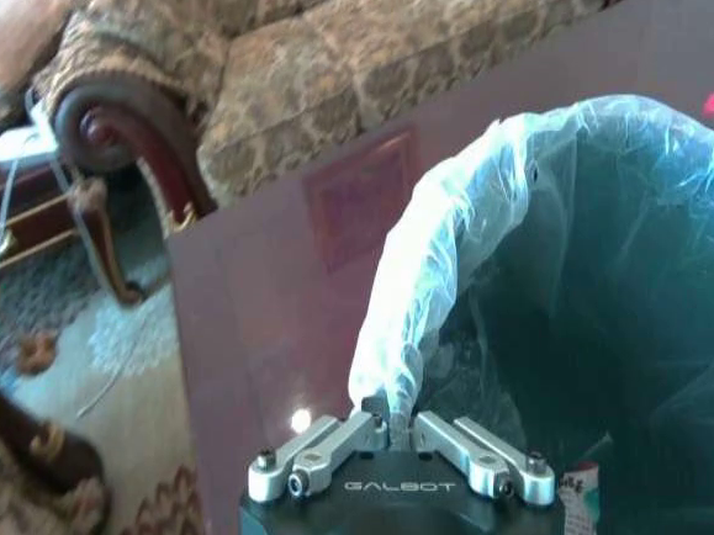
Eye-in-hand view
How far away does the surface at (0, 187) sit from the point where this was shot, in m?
About 1.150 m.

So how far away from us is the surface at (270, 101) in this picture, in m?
It's 1.249 m away.

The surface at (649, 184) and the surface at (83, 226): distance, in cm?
~143.6 cm

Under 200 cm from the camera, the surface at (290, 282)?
Yes.

